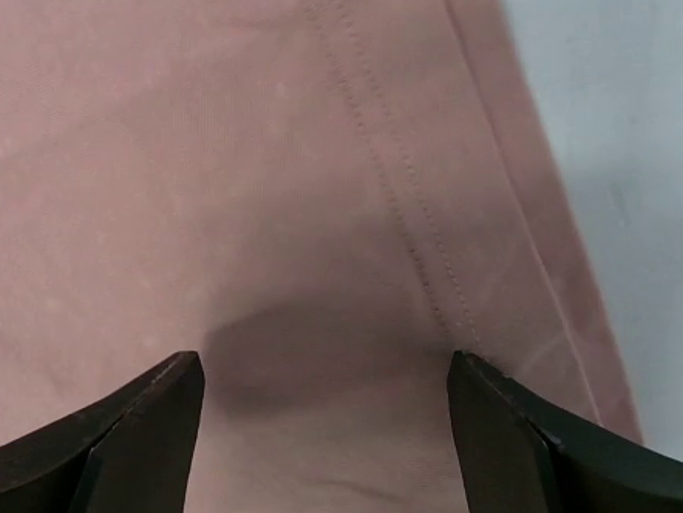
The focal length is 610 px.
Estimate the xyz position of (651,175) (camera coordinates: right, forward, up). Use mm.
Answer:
(69, 137, 18)

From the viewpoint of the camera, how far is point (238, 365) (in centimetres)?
15.7

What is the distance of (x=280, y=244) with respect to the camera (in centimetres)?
14.9

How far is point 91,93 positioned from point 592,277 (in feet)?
0.416

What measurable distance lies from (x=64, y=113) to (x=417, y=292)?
9.7cm

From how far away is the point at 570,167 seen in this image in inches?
5.45

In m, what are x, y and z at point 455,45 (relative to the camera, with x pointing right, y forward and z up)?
(0.025, 0.135, 0.046)

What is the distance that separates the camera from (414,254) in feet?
0.479

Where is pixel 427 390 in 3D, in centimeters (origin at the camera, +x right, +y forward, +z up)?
(2.2, 15.3, -3.4)

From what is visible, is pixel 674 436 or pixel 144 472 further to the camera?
pixel 674 436

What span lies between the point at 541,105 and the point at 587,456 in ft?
0.271

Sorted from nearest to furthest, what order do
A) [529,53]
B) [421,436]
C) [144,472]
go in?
[144,472], [529,53], [421,436]

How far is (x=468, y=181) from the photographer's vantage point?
141 millimetres

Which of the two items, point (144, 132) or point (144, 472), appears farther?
point (144, 132)

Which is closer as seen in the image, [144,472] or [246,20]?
[144,472]

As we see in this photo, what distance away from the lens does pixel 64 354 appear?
0.533 feet

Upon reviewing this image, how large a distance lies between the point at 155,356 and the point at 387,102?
0.088m

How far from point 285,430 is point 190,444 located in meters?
0.031

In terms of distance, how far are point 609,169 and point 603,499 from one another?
9.1 cm

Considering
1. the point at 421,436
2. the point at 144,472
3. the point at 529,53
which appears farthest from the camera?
the point at 421,436

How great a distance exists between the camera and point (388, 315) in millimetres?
150

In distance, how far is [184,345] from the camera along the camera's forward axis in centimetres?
15.8

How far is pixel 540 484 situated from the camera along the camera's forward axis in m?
0.083
